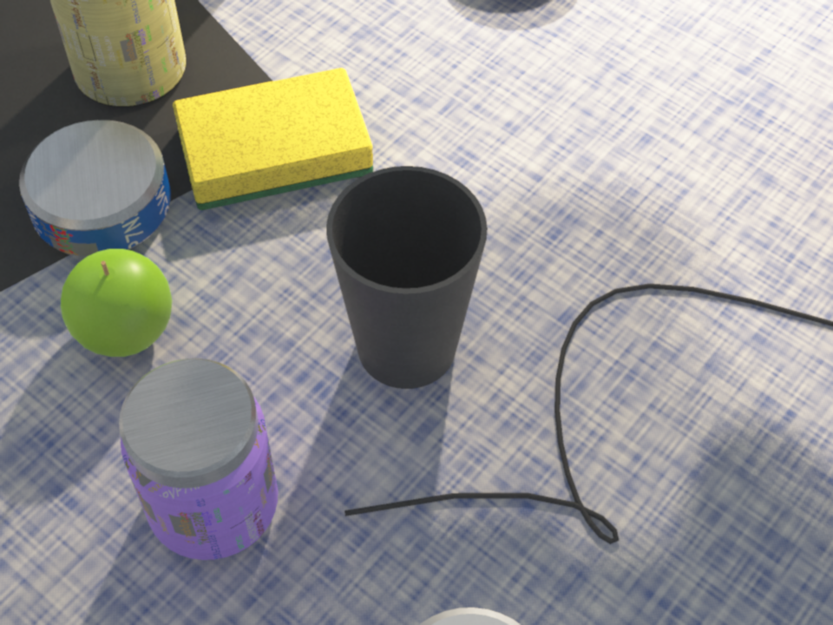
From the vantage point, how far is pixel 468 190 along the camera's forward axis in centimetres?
64.0

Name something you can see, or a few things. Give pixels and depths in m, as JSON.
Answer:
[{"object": "cup", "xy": [405, 251], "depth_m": 0.694}, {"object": "can", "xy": [95, 187], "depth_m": 0.737}]

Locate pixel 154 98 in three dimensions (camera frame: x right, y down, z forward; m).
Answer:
(-0.170, -0.139, 0.816)

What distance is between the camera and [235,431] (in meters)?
0.579

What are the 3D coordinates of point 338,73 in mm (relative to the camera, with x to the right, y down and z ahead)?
(-50, -153, 803)

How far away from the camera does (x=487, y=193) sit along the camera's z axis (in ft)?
2.568

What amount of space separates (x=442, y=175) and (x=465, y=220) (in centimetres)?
2.6

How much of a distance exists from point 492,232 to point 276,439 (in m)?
0.188

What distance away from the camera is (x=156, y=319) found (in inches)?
27.05

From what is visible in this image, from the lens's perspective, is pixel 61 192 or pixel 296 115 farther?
pixel 296 115

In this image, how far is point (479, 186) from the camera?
786 mm

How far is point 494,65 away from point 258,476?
0.366 meters

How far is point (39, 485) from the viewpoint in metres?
0.669

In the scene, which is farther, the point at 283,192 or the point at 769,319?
the point at 283,192

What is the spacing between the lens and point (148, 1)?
757 millimetres

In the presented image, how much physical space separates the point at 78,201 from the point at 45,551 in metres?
0.205

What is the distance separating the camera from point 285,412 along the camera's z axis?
0.695 meters

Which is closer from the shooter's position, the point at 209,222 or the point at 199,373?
the point at 199,373
